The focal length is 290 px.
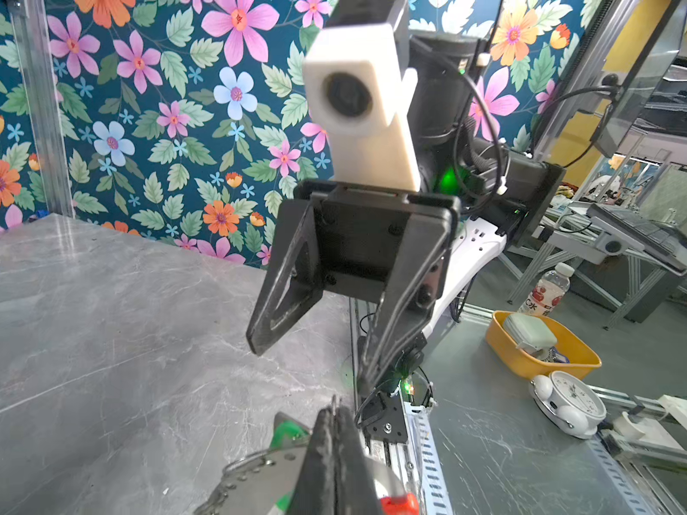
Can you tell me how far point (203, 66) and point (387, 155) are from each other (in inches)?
23.73

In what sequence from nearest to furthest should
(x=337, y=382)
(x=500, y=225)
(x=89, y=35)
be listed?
(x=500, y=225), (x=337, y=382), (x=89, y=35)

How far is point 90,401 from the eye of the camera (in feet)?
1.18

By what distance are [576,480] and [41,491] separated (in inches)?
29.22

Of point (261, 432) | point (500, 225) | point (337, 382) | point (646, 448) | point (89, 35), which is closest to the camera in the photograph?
point (261, 432)

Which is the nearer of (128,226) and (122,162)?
(122,162)

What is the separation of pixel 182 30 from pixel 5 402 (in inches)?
24.15

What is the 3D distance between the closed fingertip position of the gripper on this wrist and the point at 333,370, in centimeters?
45.3

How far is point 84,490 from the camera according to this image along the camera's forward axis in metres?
0.29

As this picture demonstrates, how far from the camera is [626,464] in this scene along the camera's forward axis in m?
0.56

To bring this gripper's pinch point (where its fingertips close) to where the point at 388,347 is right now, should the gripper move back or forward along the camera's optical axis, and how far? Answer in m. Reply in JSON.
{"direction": "forward", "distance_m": 0.047}

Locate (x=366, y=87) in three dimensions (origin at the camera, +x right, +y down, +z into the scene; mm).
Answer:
(8, -58, 107)

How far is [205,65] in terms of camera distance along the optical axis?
57.0 centimetres

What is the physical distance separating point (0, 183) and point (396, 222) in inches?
31.69

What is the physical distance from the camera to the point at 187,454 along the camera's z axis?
347mm

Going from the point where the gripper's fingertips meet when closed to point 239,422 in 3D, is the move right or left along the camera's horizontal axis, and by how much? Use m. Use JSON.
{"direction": "left", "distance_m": 0.143}

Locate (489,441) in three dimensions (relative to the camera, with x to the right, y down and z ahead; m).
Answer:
(0.252, 0.297, 0.498)

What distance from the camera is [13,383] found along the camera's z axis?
1.143 ft

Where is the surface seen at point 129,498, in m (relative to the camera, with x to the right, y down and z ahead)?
(-0.228, 0.241, 0.299)

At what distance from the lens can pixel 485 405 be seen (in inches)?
22.13

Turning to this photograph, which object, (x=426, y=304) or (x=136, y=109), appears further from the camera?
(x=136, y=109)

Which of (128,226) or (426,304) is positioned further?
(128,226)

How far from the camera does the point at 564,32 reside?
0.56 metres

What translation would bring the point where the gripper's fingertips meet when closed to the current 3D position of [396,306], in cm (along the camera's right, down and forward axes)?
(2.6, -3.2, 3.3)

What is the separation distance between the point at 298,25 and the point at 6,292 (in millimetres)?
655

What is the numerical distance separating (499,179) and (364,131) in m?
0.18

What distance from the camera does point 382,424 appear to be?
1.468 ft
